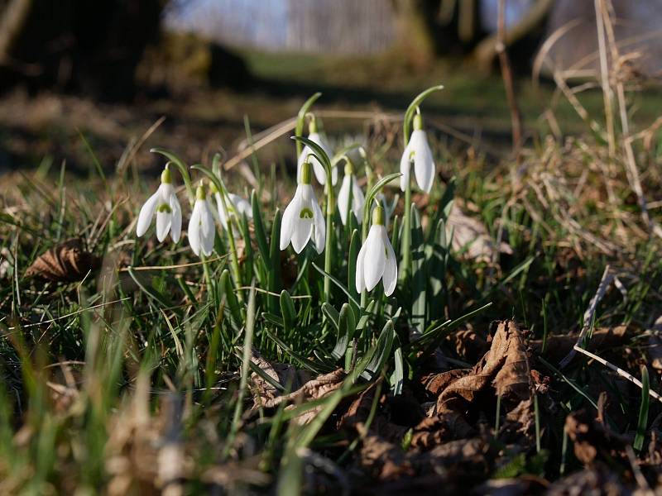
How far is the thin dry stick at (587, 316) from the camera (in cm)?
39.4
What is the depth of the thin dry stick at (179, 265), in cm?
38.5
